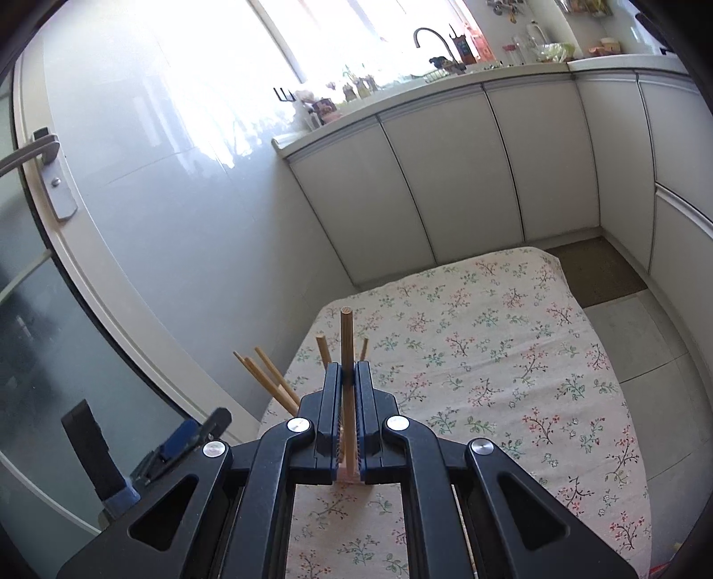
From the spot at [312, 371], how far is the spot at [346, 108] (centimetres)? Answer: Roughly 142.2 centimetres.
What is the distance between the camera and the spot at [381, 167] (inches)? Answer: That's 36.4 inches.
